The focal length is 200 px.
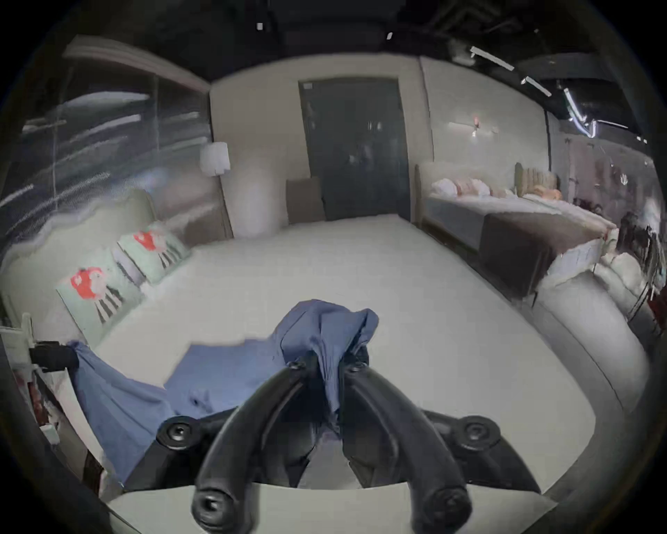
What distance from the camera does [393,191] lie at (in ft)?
9.056

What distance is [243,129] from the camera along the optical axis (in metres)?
2.217

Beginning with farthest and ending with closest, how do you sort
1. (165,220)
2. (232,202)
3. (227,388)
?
(232,202) → (165,220) → (227,388)

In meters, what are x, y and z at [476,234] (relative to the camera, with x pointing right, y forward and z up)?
(1.333, 1.519, 0.317)

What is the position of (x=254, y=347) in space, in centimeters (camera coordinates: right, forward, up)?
(-16.6, 37.1, -16.5)

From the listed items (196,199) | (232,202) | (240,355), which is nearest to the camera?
(240,355)

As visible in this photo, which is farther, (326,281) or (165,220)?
(165,220)

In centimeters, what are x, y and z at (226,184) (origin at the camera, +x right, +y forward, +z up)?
(-161.1, 252.2, 125.1)

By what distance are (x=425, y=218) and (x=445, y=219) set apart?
0.569 m

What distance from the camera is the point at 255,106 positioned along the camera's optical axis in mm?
2080

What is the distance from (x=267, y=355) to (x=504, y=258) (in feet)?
5.547

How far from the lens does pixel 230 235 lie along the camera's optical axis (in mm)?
2743

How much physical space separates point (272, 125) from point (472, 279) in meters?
2.974

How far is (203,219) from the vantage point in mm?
2108

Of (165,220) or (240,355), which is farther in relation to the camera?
(165,220)

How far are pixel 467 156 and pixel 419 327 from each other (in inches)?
135.86

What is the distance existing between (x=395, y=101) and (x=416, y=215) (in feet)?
5.932

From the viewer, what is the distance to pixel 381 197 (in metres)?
2.805

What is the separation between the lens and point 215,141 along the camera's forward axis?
7.342 ft

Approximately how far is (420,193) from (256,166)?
7.911ft

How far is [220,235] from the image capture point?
2454 mm

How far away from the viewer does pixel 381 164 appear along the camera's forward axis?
2.580 m

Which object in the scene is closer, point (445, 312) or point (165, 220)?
point (445, 312)
